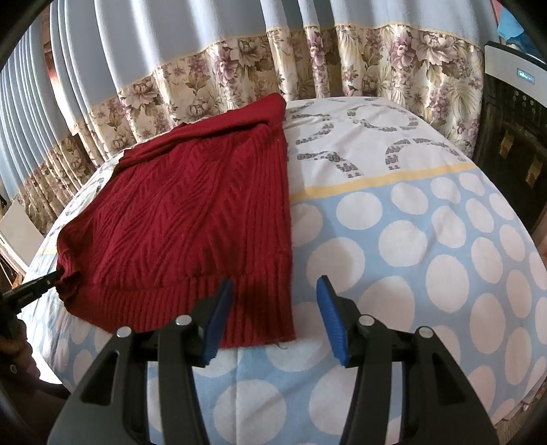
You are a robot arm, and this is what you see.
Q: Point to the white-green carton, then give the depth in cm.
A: White-green carton not visible
Q: Is the gap between the camera and the sweater at (191, 218) smaller than 30 cm? (Y/N)
A: Y
Q: How far would I have to move to get from pixel (265, 260) to the bed sheet at (427, 240) in a straight line in cm? Digits only.
A: 14.2
